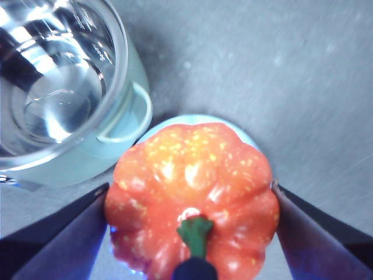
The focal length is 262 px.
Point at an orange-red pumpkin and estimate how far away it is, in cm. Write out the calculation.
Position in the image: (192, 186)
Edges: (105, 201), (277, 201)
Span in pixels = 277 - 105 = 172 px
Actual span ≈ 7.3 cm
Depth = focal length × actual span / span in pixels = 262 × 7.3 / 172 = 11.1 cm
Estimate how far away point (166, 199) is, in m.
0.10
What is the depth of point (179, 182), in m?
0.10
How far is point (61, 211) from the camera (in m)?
0.10
